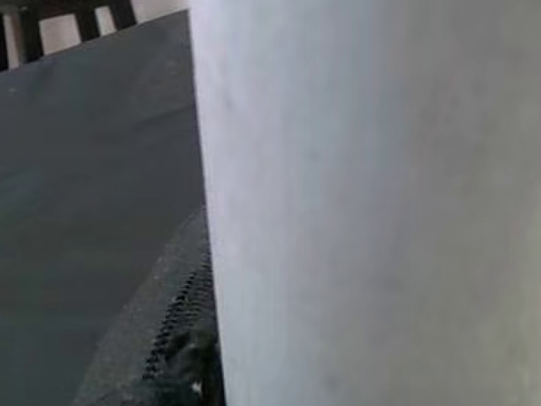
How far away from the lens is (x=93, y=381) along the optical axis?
0.066m

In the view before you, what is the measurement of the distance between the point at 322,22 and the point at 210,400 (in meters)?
0.041

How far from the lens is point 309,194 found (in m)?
0.053

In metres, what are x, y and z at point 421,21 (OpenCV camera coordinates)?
(0.011, -0.014, 0.043)

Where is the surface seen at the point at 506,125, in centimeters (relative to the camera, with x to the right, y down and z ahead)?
(1.9, -0.6, 4.6)

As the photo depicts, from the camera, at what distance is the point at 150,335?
0.221 feet

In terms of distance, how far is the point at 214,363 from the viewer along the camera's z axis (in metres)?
0.065

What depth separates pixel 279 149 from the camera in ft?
0.174

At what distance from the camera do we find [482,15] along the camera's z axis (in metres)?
0.042

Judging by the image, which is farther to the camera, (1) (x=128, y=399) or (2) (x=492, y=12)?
(1) (x=128, y=399)

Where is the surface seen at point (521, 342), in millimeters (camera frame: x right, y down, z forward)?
(24, 13, 56)

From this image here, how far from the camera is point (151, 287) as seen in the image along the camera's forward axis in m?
0.073

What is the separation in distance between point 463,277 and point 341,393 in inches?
0.65

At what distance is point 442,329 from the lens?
0.056m

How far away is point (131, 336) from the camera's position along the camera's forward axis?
0.068 meters

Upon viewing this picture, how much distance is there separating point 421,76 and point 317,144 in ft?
0.035

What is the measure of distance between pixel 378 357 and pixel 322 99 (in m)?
0.026

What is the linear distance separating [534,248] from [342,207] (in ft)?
0.057
